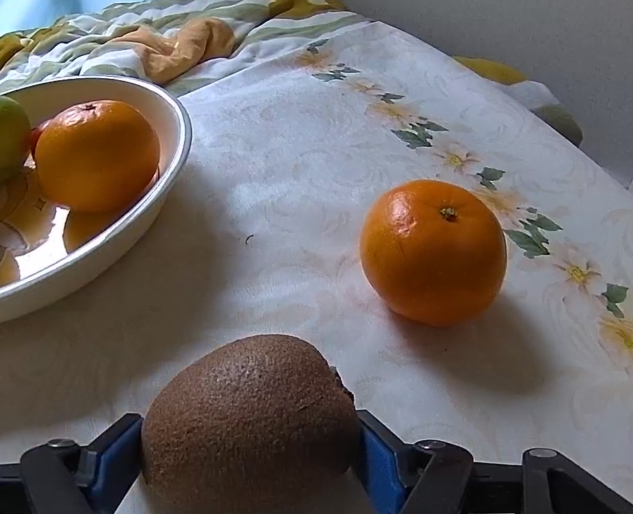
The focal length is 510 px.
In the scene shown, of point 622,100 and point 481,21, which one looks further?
point 481,21

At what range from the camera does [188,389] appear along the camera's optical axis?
11.9cm

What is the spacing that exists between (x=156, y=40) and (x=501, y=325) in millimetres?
793

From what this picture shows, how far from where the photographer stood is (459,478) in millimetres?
88

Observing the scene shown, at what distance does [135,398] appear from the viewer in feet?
0.53

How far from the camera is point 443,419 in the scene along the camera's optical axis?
163 mm

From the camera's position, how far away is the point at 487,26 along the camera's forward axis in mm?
849

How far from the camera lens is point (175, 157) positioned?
0.21m

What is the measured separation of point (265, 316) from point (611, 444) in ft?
0.47

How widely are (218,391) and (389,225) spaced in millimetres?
90

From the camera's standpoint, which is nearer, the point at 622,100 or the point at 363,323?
the point at 363,323

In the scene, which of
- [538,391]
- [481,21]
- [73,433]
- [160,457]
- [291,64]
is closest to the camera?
[160,457]

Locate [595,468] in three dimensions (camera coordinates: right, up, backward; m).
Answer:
(0.102, -0.071, -0.150)

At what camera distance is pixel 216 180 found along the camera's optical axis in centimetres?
25.2

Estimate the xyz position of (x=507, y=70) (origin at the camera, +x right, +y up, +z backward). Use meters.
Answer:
(0.242, 0.235, -0.574)

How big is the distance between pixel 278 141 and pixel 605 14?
25.91 inches

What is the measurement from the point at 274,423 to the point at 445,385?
83 millimetres

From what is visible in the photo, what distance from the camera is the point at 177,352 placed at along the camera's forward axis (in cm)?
17.7

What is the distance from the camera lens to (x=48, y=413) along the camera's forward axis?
0.15 metres

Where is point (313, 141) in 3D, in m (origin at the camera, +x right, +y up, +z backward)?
(-0.001, 0.066, -0.284)

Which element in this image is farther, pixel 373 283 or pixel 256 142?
pixel 256 142

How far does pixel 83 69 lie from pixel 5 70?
0.32 meters

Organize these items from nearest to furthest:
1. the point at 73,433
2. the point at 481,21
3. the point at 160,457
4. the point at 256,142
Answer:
the point at 160,457
the point at 73,433
the point at 256,142
the point at 481,21
